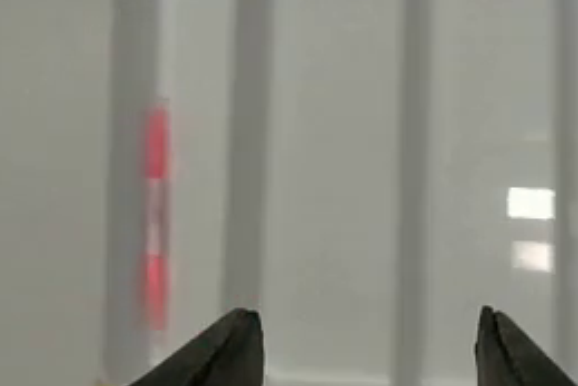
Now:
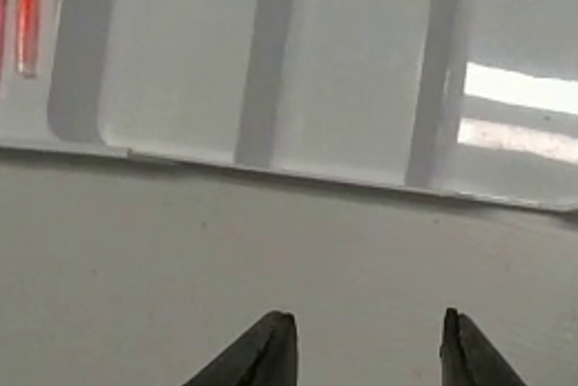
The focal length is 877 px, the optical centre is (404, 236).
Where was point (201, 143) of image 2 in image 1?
[360, 375]
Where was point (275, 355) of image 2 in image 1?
on the gripper
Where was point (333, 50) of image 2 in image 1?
[468, 279]
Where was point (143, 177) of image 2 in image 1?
out of view
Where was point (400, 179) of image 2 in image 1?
out of view
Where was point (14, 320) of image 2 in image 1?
out of view
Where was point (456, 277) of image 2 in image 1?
out of view
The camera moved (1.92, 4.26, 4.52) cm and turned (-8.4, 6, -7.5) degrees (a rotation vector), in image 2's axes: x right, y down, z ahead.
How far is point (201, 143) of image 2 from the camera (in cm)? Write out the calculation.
Same point in image 1: (360, 375)
Lens distortion: small
Without the rotation = (360, 375) rotated by (8.4, -6, 7.5) degrees = (259, 233)
Disparity in y = 233 - 143 = 90 px
Pixels from centre = 233 - 236 = -3 px
Depth = (focal length · move down - pixels from centre · move ahead) / disparity = (877 · 4.26 - (-3) · 4.52) / 90 = (3736.02 - (-13.56)) / 90 = 3749.58 / 90 = 41.7 cm
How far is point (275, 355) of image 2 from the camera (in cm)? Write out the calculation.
Same point in image 1: it moves with the camera, so can't triangulate
Depth ≈ 12.7 cm
